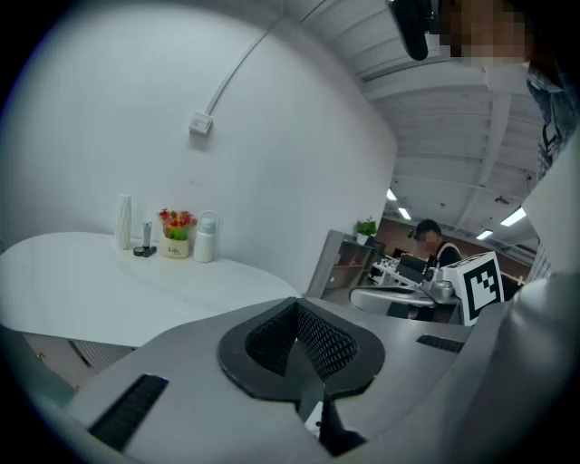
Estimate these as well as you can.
(1) Where along the depth axis is the flower pot seen at (175, 246), counting from the camera in mm?
Solution: 445
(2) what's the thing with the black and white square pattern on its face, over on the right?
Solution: It's a white box or cube with a black-and-white fiducial-style marker on it.
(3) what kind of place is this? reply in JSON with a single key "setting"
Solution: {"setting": "indoor office or workspace"}
(4) What's the distance from my viewpoint to point (374, 226) in mm?
Solution: 1218
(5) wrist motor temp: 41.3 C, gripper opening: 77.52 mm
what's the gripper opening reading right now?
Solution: The gripper opening reads 77.52 mm.
(6) need distance point (374, 226) to the flower pot seen at (175, 246)
Use mm.
Solution: 1481
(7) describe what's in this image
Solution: A fisheye view over a grey gripper with black textured fingers shows a white table with a few small items against a white wall, and people in an office-like room on the right.
